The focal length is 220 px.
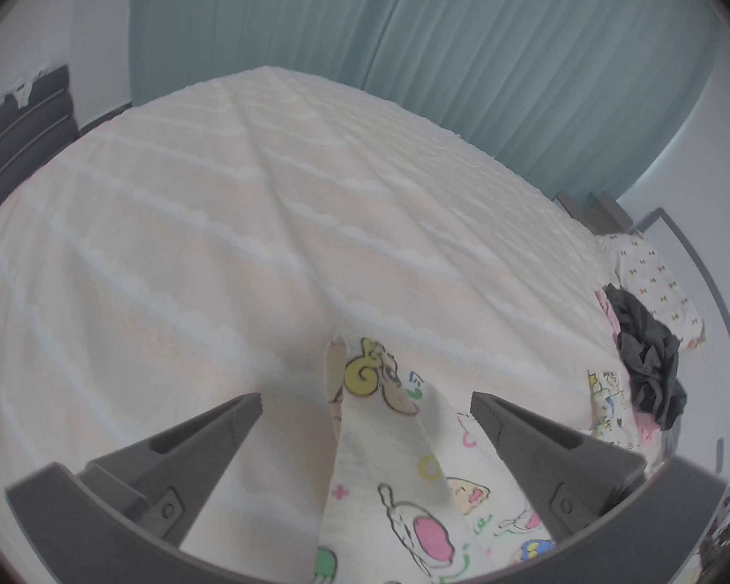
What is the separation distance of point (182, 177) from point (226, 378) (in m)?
0.206

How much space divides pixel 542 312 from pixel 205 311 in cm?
37.4

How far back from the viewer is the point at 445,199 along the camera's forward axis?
32.2 cm

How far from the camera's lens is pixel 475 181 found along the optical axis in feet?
1.453

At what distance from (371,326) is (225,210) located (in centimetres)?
15.8

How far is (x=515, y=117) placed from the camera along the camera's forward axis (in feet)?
2.575

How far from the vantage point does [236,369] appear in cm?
11.6

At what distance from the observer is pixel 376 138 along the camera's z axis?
0.374 meters

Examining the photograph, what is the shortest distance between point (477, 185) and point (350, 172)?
12.84 inches

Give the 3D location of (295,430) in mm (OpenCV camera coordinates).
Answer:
(-38, 76, 109)

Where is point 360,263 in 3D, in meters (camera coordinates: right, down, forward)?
(-0.004, -0.025, 0.191)

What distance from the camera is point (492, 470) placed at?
0.366 feet

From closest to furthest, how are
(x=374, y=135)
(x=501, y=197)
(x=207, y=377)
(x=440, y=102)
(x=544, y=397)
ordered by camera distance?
(x=207, y=377)
(x=544, y=397)
(x=374, y=135)
(x=501, y=197)
(x=440, y=102)

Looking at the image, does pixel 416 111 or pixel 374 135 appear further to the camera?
pixel 416 111

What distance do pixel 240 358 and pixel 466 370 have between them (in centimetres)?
16.7

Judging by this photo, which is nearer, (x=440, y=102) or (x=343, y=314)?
(x=343, y=314)

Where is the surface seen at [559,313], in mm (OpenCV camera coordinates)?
(305, 36, 284)

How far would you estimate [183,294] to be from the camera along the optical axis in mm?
125

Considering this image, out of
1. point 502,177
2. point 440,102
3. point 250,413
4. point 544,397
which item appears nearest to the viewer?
point 250,413

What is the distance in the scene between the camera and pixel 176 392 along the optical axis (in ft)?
0.316

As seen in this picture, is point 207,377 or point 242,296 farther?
point 242,296

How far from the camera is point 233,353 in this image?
120 millimetres

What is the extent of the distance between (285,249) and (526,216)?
1.882ft
